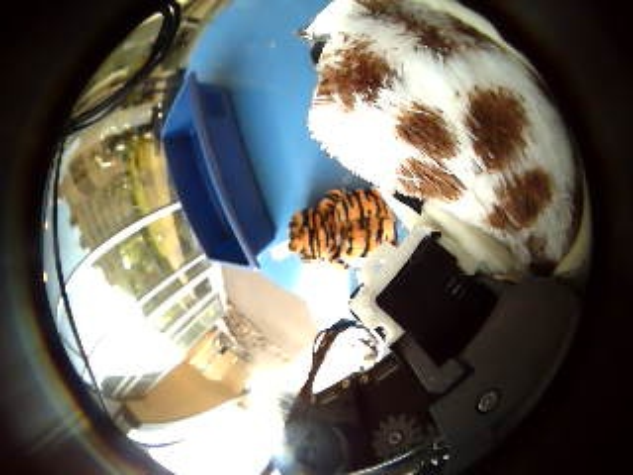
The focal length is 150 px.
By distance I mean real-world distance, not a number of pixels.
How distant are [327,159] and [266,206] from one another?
0.163m

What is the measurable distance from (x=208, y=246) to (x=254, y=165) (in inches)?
10.56

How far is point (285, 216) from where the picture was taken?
295 mm

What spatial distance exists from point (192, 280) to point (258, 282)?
1.310 m

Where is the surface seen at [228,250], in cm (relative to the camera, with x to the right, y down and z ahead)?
(-23.3, 4.5, 36.9)

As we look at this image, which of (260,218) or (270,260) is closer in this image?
(260,218)

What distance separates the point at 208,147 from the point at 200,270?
2.930 metres

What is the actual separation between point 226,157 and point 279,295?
212.7 cm

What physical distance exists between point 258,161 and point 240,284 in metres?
2.863

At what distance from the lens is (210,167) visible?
0.184 m

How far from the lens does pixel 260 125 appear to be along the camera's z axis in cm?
22.2

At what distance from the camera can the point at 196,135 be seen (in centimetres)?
29.0

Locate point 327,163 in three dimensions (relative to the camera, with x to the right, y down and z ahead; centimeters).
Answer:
(1.8, -10.5, 21.1)

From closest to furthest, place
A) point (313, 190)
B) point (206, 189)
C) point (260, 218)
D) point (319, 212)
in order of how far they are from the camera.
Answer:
1. point (319, 212)
2. point (313, 190)
3. point (260, 218)
4. point (206, 189)

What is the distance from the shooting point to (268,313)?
103.88 inches

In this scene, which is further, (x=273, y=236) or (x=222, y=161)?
(x=273, y=236)

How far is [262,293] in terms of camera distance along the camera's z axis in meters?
2.310

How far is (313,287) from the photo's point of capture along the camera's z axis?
14.50 inches

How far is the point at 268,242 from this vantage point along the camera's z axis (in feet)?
0.984

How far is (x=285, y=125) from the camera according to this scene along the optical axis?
0.676ft

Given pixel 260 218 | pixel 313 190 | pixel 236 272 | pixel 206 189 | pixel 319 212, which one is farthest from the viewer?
pixel 236 272

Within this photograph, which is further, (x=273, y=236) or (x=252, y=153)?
(x=273, y=236)

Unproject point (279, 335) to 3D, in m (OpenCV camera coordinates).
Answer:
(-0.823, 2.362, 3.032)
